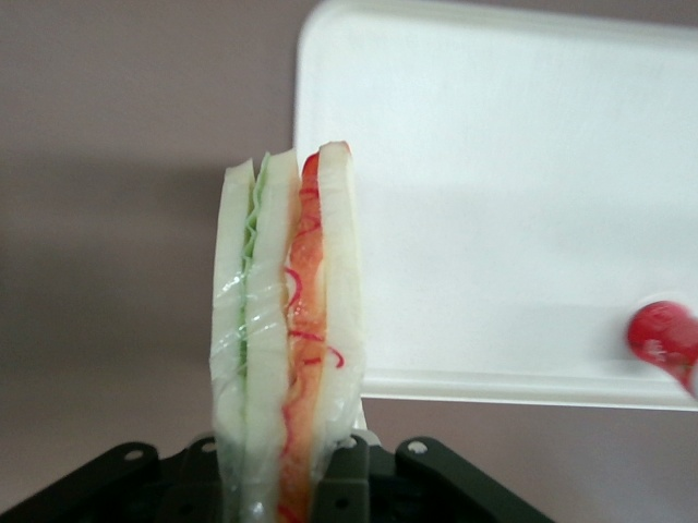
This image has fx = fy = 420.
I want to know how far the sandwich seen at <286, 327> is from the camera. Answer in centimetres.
Around 11.0cm.
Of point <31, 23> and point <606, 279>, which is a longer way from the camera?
Point <606, 279> is farther.
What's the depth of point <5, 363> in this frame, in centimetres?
Looks like 32.4cm.
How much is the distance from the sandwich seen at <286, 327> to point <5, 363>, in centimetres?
I'd say 33.3cm.
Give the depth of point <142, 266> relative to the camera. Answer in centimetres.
About 30.9cm from the camera.
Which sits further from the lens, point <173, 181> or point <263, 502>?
Point <173, 181> is further.
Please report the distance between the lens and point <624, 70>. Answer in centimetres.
Point <624, 70> sits about 28.7cm away.
